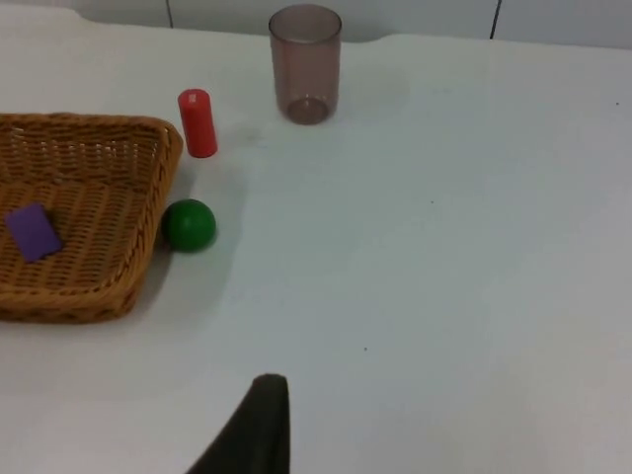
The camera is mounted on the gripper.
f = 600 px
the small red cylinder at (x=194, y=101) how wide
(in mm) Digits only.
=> 28
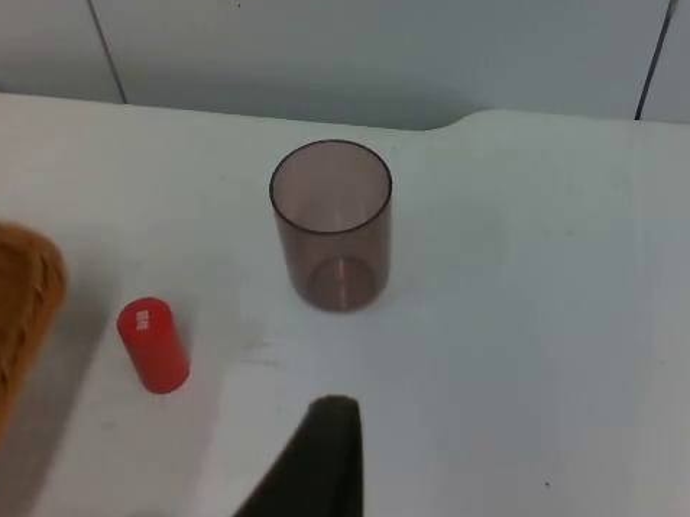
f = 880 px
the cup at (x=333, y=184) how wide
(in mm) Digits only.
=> 63
